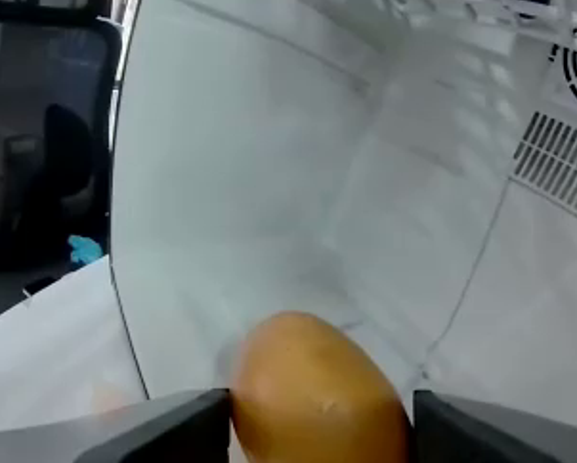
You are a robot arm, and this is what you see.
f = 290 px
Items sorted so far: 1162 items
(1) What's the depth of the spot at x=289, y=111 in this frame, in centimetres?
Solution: 21.2
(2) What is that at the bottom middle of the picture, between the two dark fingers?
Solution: It is a smooth, rounded orange-brown object that looks like a potato.
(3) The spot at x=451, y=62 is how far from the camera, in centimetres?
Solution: 19.8
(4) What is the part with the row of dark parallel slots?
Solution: A vent grille
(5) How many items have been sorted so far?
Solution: So far, 1162 items have been sorted.
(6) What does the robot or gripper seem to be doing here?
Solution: It seems to be moving a held item into or out of a white, box-like compartment.
